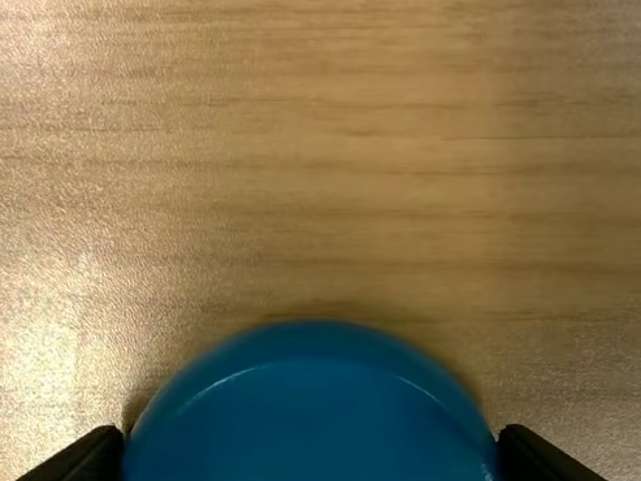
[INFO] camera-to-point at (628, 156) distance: 9.7 cm
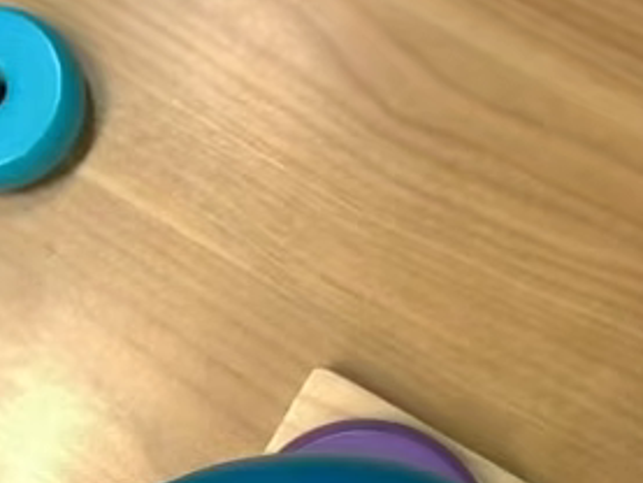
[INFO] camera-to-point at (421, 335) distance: 30.5 cm
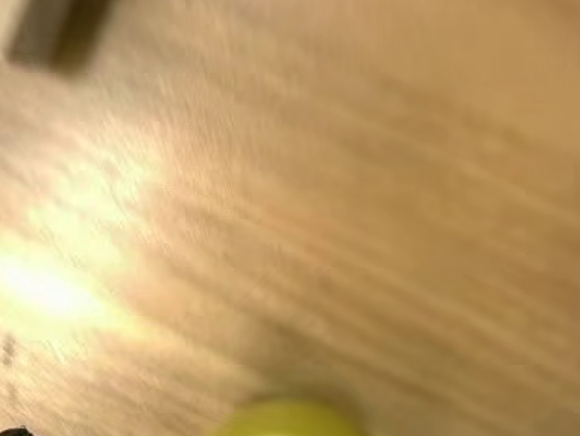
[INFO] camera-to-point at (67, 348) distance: 14.9 cm
